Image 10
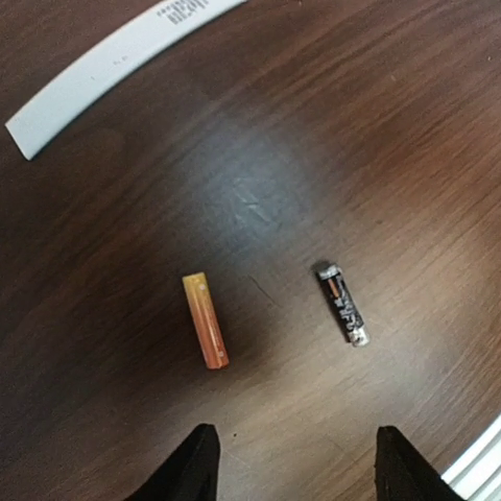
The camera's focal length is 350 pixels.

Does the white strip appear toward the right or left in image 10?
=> Left
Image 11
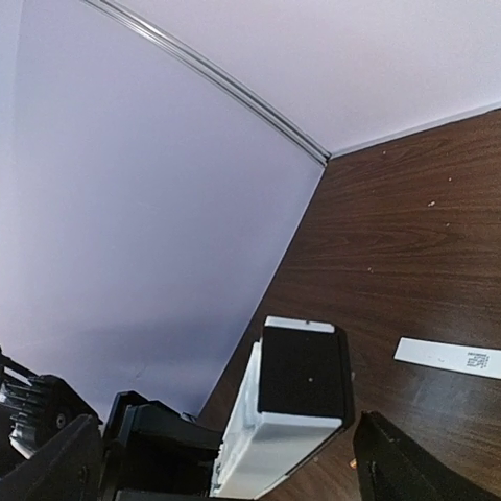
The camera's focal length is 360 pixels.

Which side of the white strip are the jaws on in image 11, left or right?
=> Left
